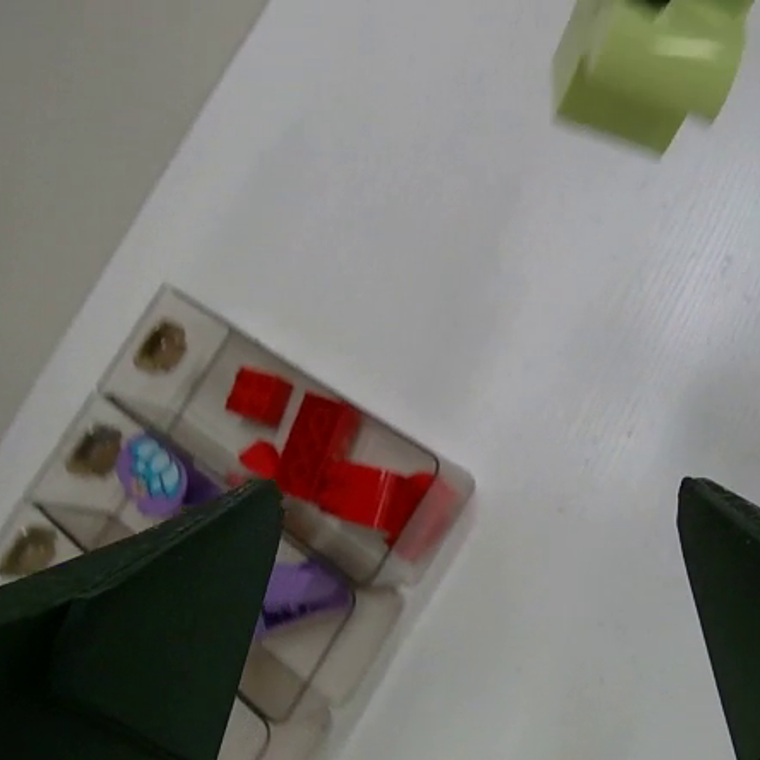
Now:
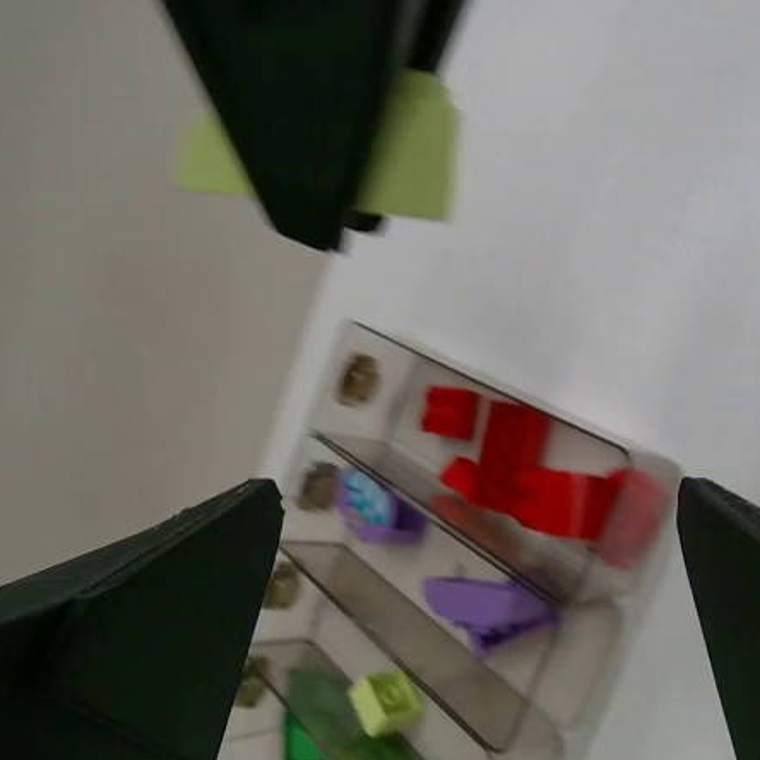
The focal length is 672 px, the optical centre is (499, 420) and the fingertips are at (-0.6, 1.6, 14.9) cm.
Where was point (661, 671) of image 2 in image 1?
[432, 655]
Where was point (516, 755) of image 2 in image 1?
[289, 727]
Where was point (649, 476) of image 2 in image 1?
[452, 483]
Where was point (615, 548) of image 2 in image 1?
[409, 543]
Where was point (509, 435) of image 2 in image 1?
[319, 427]
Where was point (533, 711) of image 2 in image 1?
[312, 686]
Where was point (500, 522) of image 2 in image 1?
[298, 508]
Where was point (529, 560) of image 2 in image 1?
[321, 546]
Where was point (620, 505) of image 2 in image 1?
[422, 505]
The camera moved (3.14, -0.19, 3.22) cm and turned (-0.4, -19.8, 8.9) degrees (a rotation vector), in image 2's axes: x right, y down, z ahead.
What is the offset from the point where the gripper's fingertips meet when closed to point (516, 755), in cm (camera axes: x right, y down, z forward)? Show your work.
Same point in image 1: (289, 727)
Lens distortion: small
With the camera's turn undone = (289, 727) rotated by (0.4, 19.8, -8.9) degrees = (574, 721)
Disparity in x = 574 − 516 = 58 px
Pixels from centre = 574 − 499 = 75 px
Depth = (focal length × move right − pixels from centre × move ahead) / disparity = (672 × 3.14 − 75 × 3.22) / 58 = (2110.08 − 241.5) / 58 = 1868.58 / 58 = 32.2 cm
Right of the camera = (x − centre x) × depth / focal length = (516 − 499) × 32.2 / 672 = 0.8 cm
Down from the camera = (y − centre y) × depth / focal length = (755 − 420) × 32.2 / 672 = 16.1 cm
From the fingertips = (right, down, depth) − fingertips = (0.8, 16.1, 32.2) − (-0.6, 1.6, 14.9) = (1.4, 14.5, 17.3) cm
Between the fingers? no
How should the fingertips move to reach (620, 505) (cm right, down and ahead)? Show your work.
Same point in image 1: (422, 505)
Lens distortion: small
With the camera's turn undone = (422, 505) rotated by (0.4, 19.8, -8.9) degrees = (671, 495)
Disparity in x = 671 − 620 = 51 px
Pixels from centre = 671 − 499 = 172 px
Depth = (focal length × move right − pixels from centre × move ahead) / disparity = (672 × 3.14 − 172 × 3.22) / 51 = (2110.08 − 553.84) / 51 = 1556.24 / 51 = 30.5 cm
Right of the camera = (x − centre x) × depth / focal length = (620 − 499) × 30.5 / 672 = 5.5 cm
Down from the camera = (y − centre y) × depth / focal length = (505 − 420) × 30.5 / 672 = 3.9 cm
From the fingertips = (right, down, depth) − fingertips = (5.5, 3.9, 30.5) − (-0.6, 1.6, 14.9) = (6.1, 2.3, 15.6) cm
Between the fingers? no
